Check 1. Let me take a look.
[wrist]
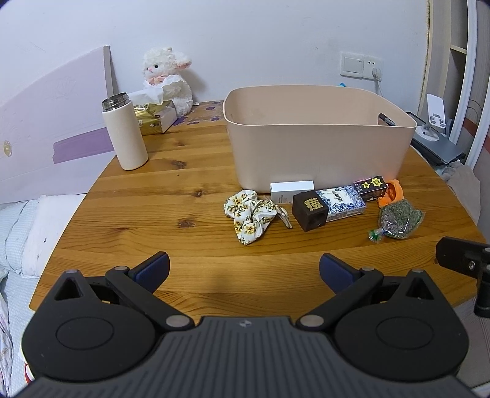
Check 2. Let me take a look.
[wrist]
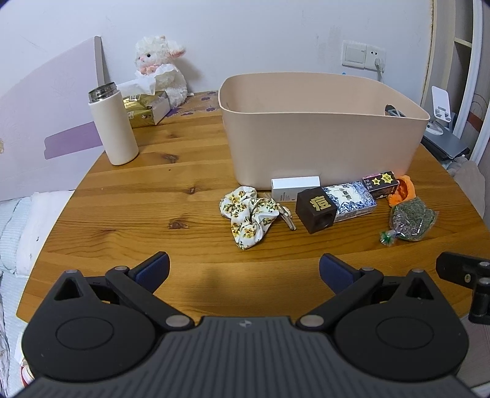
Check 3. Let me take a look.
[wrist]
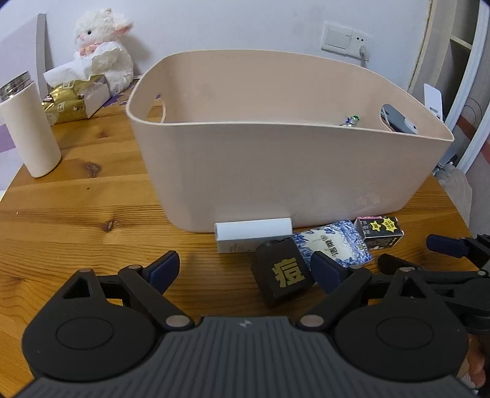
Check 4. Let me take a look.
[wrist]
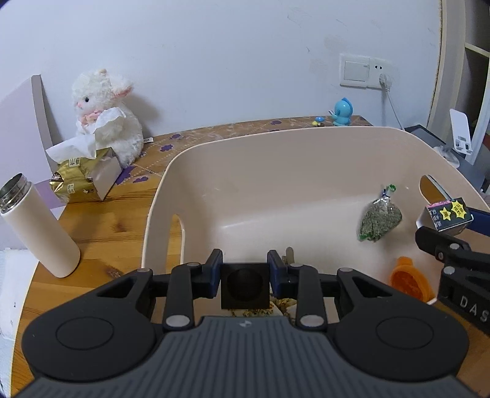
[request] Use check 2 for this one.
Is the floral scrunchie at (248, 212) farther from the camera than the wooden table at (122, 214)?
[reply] No
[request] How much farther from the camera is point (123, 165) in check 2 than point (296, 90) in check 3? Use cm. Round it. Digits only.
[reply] 10
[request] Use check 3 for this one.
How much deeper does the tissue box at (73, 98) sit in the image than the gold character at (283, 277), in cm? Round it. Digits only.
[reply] 17
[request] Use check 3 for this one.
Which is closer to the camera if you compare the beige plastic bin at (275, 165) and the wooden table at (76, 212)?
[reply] beige plastic bin
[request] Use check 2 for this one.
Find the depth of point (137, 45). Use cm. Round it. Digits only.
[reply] 47
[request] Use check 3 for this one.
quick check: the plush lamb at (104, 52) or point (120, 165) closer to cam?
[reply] point (120, 165)
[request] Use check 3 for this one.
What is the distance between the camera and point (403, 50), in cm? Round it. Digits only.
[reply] 50
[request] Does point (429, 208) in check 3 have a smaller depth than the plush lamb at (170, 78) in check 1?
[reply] Yes
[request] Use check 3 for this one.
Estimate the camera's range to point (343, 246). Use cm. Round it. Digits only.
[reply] 18
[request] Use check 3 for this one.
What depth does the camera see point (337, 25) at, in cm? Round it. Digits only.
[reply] 45
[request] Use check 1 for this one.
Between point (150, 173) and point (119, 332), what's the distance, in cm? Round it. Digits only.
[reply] 40
